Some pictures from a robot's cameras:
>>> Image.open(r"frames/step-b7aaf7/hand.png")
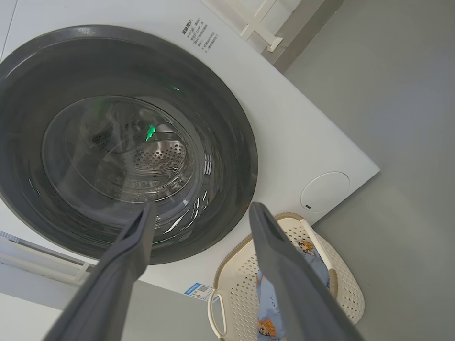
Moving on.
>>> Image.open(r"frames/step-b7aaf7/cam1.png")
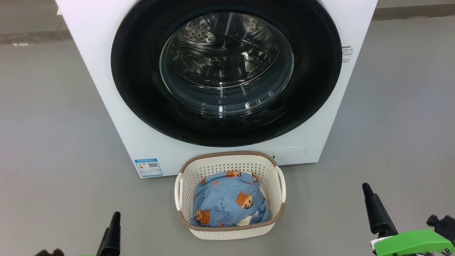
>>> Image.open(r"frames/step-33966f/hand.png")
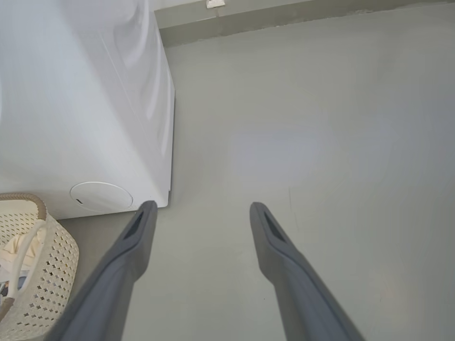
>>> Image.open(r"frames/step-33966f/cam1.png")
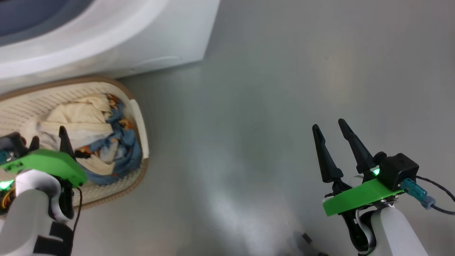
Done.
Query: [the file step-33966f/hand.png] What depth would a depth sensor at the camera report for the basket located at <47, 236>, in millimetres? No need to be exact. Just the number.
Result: 313
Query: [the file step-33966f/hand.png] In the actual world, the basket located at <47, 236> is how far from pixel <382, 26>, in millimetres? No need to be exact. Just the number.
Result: 1082
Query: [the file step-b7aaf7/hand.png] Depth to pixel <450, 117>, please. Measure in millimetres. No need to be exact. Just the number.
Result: 488
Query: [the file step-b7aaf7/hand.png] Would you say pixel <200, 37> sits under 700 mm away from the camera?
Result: Yes.
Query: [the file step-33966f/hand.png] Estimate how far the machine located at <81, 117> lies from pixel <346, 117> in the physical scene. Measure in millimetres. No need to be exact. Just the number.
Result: 541
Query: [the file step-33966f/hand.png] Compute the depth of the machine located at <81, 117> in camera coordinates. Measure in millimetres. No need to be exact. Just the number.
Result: 251
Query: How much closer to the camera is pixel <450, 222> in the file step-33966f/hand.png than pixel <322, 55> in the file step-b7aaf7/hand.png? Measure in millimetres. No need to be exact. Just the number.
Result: 543
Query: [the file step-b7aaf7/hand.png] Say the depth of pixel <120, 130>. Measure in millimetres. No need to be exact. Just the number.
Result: 408
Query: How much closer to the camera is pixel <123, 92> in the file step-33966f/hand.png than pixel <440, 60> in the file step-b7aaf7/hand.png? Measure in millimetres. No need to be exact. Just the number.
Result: 275
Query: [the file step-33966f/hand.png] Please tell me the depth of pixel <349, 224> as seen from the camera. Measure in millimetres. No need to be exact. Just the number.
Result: 413
